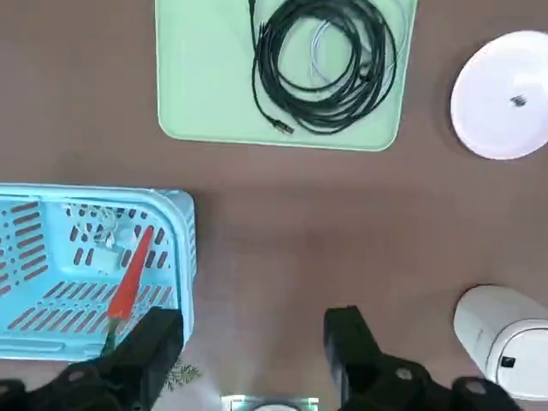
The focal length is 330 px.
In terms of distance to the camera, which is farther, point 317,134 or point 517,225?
point 517,225

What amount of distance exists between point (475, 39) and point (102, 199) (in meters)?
0.57

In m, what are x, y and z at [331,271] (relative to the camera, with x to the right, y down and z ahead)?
(0.098, 0.112, 0.591)

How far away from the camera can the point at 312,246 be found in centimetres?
57.9

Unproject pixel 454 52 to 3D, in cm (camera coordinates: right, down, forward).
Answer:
(26.9, -23.7, 49.6)

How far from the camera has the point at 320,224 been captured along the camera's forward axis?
569mm

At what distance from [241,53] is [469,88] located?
1.156ft

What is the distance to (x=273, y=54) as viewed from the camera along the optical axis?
1.614 feet

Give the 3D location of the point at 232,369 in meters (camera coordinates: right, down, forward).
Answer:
(-0.087, 0.316, 0.648)

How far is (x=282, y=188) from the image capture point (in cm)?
55.4

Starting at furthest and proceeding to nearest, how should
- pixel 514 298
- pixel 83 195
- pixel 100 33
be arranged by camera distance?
1. pixel 514 298
2. pixel 100 33
3. pixel 83 195

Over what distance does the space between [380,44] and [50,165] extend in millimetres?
561

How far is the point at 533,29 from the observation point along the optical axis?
48.6cm

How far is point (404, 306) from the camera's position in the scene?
0.61m

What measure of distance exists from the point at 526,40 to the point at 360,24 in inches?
9.42

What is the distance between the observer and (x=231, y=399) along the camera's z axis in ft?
2.19

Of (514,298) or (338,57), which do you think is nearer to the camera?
(338,57)

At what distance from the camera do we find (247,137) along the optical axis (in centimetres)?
53.3

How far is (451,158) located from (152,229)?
517 millimetres

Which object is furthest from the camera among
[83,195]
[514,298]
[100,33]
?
[514,298]

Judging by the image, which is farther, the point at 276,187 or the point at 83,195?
the point at 276,187

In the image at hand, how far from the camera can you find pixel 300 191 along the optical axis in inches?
21.85

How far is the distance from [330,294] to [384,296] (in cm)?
9.7
